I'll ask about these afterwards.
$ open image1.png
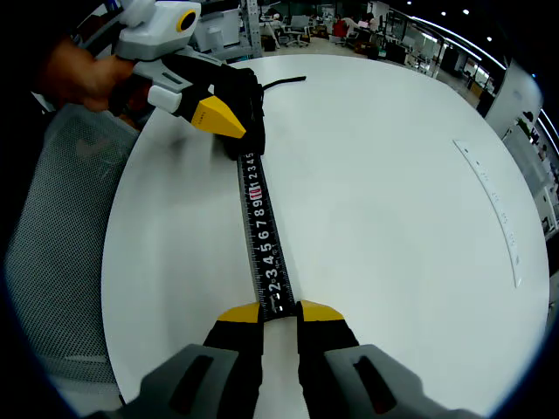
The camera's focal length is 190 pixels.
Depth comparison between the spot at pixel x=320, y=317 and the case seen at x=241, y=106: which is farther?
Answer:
The case seen at x=241, y=106
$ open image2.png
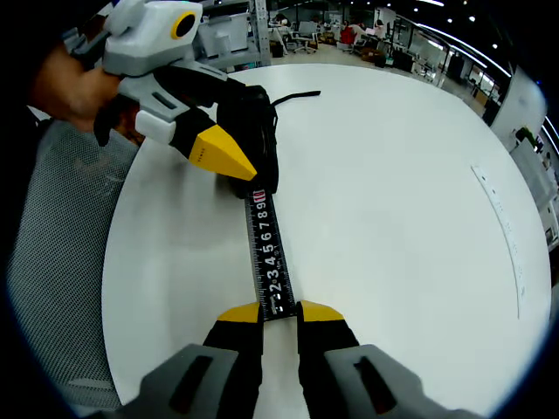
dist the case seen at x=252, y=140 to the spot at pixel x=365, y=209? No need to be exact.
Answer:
12 centimeters
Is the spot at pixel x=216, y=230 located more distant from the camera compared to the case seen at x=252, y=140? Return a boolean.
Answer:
True
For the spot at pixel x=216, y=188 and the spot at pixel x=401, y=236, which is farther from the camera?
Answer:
The spot at pixel x=216, y=188
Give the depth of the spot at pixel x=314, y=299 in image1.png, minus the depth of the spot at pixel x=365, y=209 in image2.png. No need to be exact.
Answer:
-3 centimeters
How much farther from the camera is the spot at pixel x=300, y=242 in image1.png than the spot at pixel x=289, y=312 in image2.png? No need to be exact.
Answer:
4 centimeters
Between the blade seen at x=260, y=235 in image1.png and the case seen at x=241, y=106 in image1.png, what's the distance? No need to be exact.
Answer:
12 centimeters
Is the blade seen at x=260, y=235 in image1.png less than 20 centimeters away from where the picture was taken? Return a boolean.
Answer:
True
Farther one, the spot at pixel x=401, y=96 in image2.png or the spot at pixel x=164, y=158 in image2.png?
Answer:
The spot at pixel x=401, y=96 in image2.png
